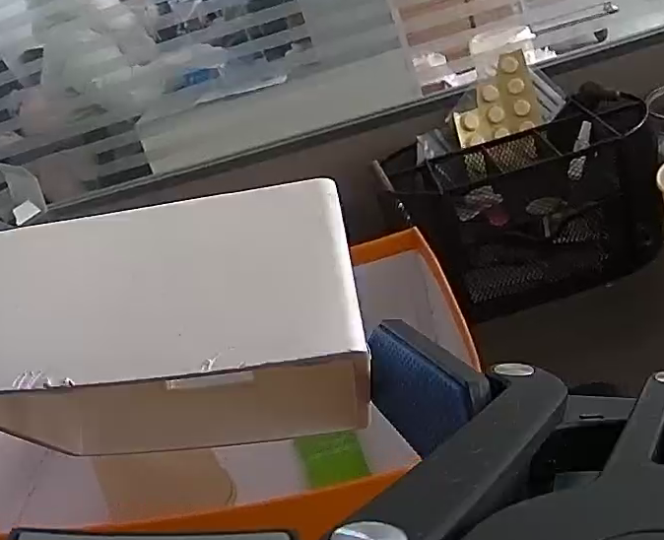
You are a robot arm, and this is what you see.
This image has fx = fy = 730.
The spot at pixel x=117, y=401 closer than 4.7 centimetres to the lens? No.
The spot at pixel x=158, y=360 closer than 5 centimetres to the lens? No.
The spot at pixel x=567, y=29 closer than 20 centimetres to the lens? No.
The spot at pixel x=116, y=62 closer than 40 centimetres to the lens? No.
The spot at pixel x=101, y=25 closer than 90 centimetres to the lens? Yes.
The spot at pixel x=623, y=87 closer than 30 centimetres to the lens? No.
